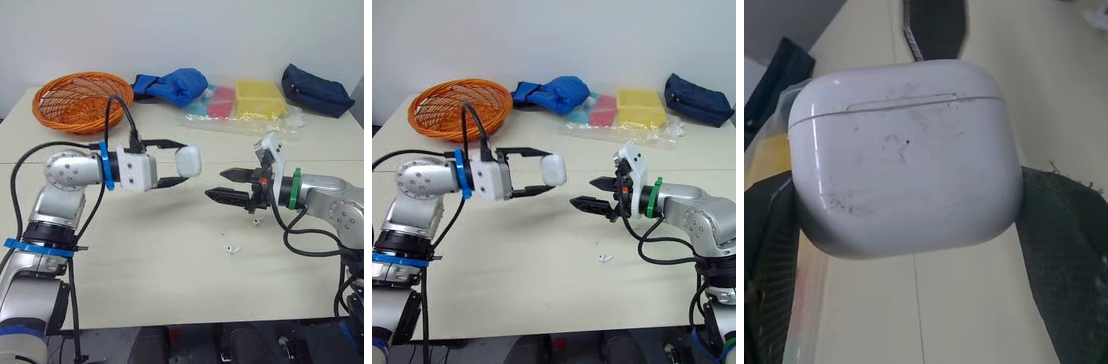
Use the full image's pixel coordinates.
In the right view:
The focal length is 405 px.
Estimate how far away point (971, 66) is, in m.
0.098
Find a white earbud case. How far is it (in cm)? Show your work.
Pixel: (905, 157)
Edges: (792, 172), (1014, 146)
Span in pixels = sqrt((1014 - 792)**2 + (172 - 146)**2) = 224 px
Physical span ~ 5.1 cm
Distance from the camera = focal length * physical span / span in pixels = 405 * 5.1 / 224 = 9.2 cm
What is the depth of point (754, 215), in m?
0.075
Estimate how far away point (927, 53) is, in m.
0.149
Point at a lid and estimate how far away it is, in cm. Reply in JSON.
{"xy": [894, 84], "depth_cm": 9.4}
